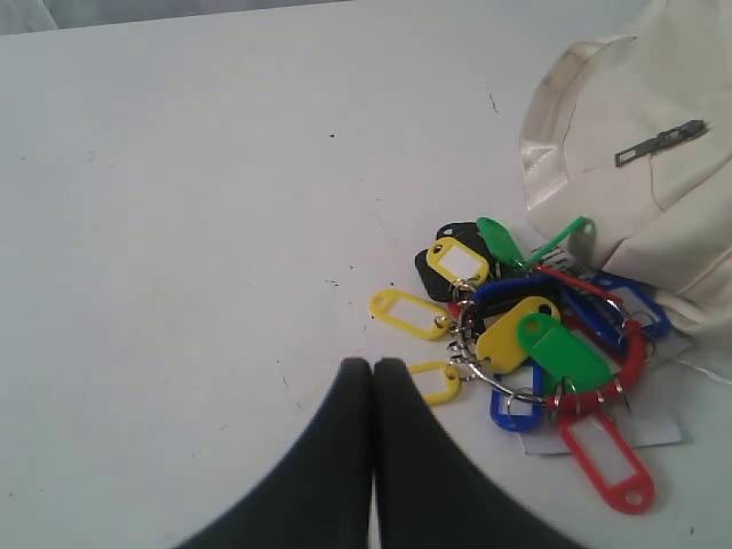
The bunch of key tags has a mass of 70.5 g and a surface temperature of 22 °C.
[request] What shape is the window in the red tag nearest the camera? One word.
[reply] Rectangular
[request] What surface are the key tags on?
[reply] They are on a plain white tabletop.
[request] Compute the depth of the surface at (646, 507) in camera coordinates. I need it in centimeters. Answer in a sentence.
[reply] The surface at (646, 507) lies at roughly 21.8 cm from the camera.
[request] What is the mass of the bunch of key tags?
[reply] 70.5 g
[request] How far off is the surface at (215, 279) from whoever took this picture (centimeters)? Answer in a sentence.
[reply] Looking through the camera, the surface at (215, 279) is about 33.2 cm away.
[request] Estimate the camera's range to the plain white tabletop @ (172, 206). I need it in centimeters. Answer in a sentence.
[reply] From where the picture was taken, the plain white tabletop @ (172, 206) is about 39.2 cm away.
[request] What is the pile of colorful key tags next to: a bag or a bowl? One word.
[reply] Bag
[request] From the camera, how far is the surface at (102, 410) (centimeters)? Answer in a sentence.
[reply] Along the camera's viewing axis, the surface at (102, 410) is 27.1 cm out.
